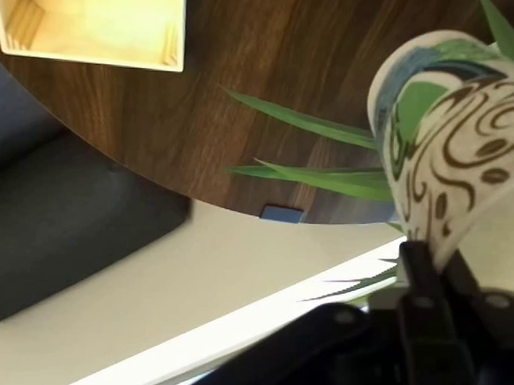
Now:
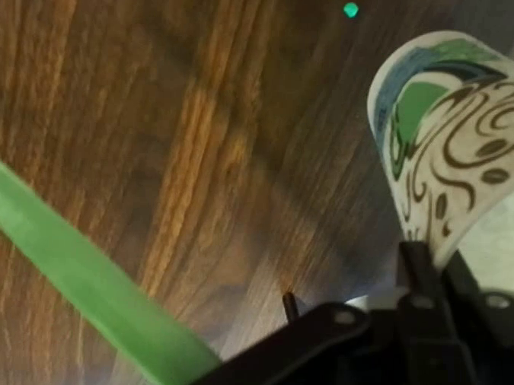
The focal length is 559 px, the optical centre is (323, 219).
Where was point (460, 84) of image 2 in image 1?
moved
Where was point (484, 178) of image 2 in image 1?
moved
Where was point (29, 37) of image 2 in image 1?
out of view
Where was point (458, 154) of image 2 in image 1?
moved
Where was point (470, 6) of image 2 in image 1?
out of view
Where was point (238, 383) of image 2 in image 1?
on the gripper
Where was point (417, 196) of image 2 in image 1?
moved
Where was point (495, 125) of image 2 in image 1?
moved
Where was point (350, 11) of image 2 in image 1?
out of view
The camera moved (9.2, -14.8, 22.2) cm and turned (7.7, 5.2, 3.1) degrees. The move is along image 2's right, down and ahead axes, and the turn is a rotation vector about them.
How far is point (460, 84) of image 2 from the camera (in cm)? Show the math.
Match in image 1: it moved, so can't triangulate
Depth by eye ≈ 18.6 cm
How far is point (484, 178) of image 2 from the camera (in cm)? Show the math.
Match in image 1: it moved, so can't triangulate
Depth by eye ≈ 14.8 cm
